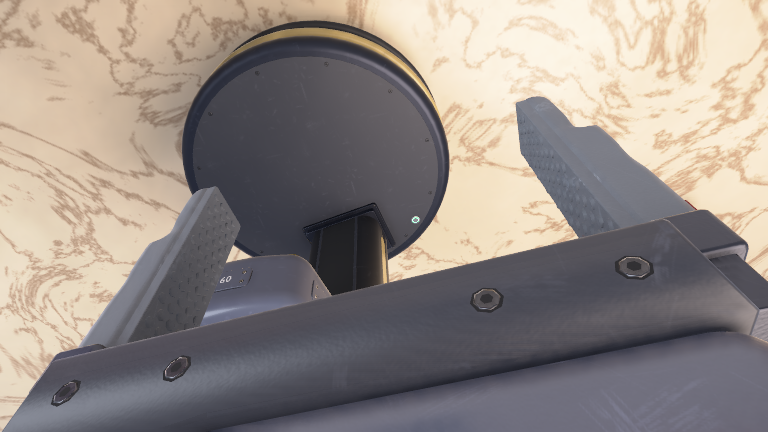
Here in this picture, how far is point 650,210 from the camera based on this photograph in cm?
8.3

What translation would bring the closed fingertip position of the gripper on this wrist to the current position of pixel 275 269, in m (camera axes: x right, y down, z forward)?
(-0.103, 0.071, 0.266)

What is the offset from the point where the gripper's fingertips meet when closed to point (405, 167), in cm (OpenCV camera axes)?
(5.3, -8.8, 75.6)

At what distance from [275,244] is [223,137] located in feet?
0.95

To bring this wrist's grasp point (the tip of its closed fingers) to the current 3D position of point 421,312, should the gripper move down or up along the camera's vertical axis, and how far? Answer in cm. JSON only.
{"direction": "down", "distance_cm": 3.2}

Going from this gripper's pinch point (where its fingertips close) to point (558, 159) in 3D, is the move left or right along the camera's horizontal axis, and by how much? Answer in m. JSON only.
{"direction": "right", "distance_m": 0.053}

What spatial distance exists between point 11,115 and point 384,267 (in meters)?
1.04

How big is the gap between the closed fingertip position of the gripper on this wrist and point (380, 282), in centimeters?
66.7

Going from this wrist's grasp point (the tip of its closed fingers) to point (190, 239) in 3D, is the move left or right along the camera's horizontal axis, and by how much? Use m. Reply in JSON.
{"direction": "left", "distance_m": 0.055}

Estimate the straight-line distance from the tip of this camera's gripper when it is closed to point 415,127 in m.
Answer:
0.73

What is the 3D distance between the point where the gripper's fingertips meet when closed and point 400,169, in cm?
76.4

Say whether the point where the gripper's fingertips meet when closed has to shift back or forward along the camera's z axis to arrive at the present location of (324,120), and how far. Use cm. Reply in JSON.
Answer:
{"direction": "forward", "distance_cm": 68.8}

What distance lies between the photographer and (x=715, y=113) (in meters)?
1.14

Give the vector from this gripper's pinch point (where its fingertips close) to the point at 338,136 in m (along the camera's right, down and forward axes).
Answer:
(-0.087, -0.146, 0.709)

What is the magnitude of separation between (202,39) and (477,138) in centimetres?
73.3

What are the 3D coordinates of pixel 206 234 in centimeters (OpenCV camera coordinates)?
(-6.0, 0.6, 14.1)

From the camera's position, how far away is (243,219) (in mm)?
973

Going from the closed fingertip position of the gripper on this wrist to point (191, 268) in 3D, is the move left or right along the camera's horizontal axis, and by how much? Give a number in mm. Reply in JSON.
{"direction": "left", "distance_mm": 52}

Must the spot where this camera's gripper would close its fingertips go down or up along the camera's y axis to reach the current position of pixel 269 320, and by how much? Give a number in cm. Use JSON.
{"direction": "down", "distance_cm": 3.5}

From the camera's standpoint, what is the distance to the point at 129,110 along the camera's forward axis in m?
1.07
